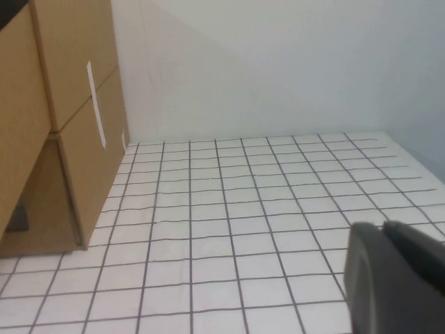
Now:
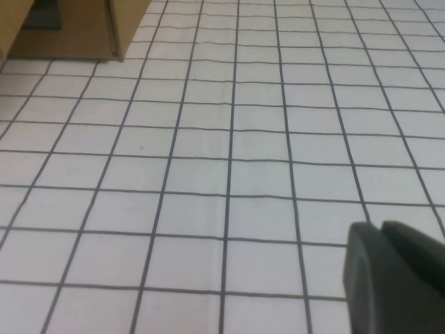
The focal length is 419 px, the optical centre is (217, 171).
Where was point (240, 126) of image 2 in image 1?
[198, 306]
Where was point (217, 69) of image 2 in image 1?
[174, 248]
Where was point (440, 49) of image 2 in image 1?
[366, 207]
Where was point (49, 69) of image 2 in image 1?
[16, 267]
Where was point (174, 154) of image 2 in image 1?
out of view
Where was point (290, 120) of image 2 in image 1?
[244, 294]
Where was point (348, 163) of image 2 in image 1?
out of view
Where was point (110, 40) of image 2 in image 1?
[74, 234]
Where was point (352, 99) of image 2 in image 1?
[297, 265]
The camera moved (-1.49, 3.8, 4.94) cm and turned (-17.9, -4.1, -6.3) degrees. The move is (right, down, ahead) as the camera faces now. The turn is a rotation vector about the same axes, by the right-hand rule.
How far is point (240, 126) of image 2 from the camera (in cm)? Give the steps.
Same point in image 1: (198, 306)
Lens distortion: small
With the camera's turn undone = (198, 306) rotated by (17.9, 4.1, 6.3) degrees = (221, 170)
Shift in y = 170 - 126 = 44 px
Pixels from centre = 170 - 171 = -1 px
Depth = (focal length * move down - pixels from centre * move ahead) / shift = (419 * 3.8 - (-1) * 4.94) / 44 = (1592.2 - (-4.94)) / 44 = 1597.14 / 44 = 36.3 cm
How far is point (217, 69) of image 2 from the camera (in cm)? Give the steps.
Same point in image 1: (174, 248)
Lens distortion: small
With the camera's turn undone = (174, 248) rotated by (17.9, 4.1, 6.3) degrees = (204, 113)
Shift in y = 113 - 69 = 44 px
Pixels from centre = 113 - 171 = -58 px
Depth = (focal length * move down - pixels from centre * move ahead) / shift = (419 * 3.8 - (-58) * 4.94) / 44 = (1592.2 - (-286.52)) / 44 = 1878.72 / 44 = 42.7 cm
